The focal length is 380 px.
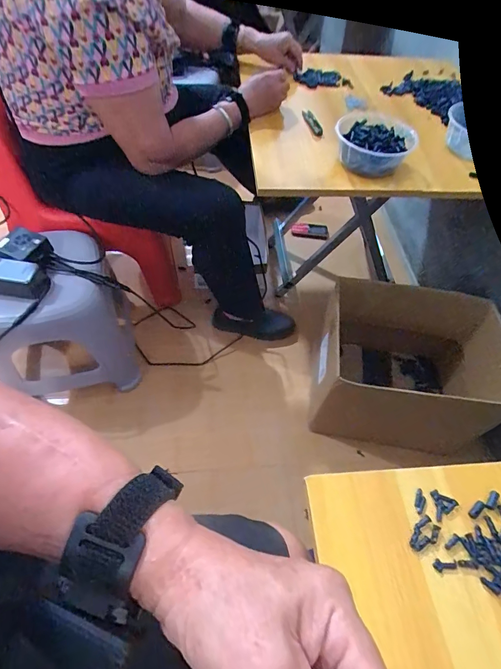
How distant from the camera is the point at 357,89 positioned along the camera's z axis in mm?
913

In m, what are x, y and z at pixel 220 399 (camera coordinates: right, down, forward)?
(-0.079, 0.171, 0.996)

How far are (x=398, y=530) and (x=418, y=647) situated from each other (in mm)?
84

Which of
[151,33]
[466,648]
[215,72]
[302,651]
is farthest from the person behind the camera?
[215,72]

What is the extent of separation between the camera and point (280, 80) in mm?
753

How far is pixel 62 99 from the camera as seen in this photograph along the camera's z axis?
0.749 m

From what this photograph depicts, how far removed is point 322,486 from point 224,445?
1.946ft

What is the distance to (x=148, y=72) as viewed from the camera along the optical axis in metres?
0.663

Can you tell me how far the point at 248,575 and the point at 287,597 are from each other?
20mm

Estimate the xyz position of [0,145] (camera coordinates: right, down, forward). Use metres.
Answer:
(-0.621, -0.468, 0.938)

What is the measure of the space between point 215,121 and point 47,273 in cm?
47.6

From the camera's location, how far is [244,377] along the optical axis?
3.361ft

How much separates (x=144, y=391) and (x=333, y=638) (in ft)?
2.848

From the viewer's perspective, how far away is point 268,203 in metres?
1.266

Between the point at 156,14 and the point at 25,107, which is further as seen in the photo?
the point at 25,107

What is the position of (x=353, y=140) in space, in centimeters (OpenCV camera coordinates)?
(18.8, -35.2, 68.9)

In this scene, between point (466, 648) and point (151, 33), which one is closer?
point (466, 648)

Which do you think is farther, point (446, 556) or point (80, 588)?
point (446, 556)

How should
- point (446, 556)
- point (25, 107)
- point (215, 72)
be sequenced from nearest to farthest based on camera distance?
1. point (446, 556)
2. point (25, 107)
3. point (215, 72)

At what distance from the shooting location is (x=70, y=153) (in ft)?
2.733

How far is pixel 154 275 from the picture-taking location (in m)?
1.076

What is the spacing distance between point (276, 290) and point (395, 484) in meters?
0.846

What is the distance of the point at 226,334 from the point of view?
1087 mm
